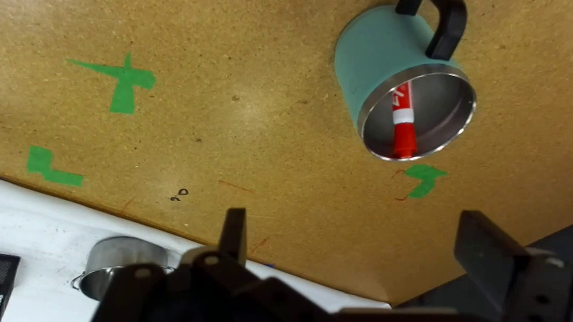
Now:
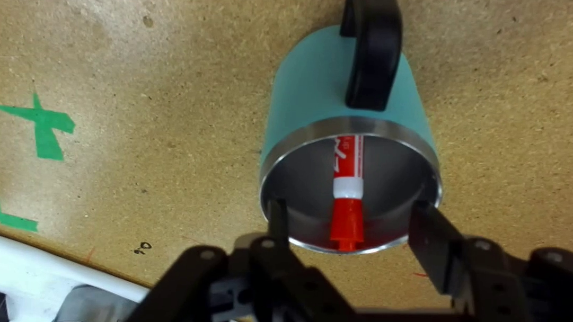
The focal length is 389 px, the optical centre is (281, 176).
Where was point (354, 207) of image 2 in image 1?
[410, 128]
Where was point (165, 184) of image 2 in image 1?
[219, 133]
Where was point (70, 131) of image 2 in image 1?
[149, 87]
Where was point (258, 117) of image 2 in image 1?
[312, 74]
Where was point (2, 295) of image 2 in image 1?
[17, 259]
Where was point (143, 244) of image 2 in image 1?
[181, 191]
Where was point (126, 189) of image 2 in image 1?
[183, 139]
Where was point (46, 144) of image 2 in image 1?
[122, 99]
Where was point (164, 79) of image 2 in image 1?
[246, 42]
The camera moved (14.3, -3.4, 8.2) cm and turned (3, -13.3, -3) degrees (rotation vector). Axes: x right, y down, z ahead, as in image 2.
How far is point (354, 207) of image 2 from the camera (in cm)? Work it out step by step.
Same point in image 1: (410, 128)
Lens distortion: small
Without the rotation = (410, 128) rotated by (-3, 13.3, 3) degrees = (522, 154)
Disparity in x = 522 - 354 = 168 px
Pixels from centre = 522 - 281 = 241 px
Depth = (focal length · move right - pixels from centre · move ahead) / disparity = (389 · 14.3 - 241 · 8.2) / 168 = (5562.7 - 1976.2) / 168 = 3586.5 / 168 = 21.3 cm
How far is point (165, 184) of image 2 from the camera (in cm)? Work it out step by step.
Same point in image 1: (219, 133)
Lens distortion: small
Without the rotation = (219, 133) rotated by (-3, 13.3, 3) degrees = (312, 153)
Disparity in x = 312 - 165 = 147 px
Pixels from centre = 312 - 281 = 31 px
Depth = (focal length · move right - pixels from centre · move ahead) / disparity = (389 · 14.3 - 31 · 8.2) / 147 = (5562.7 - 254.2) / 147 = 5308.5 / 147 = 36.1 cm
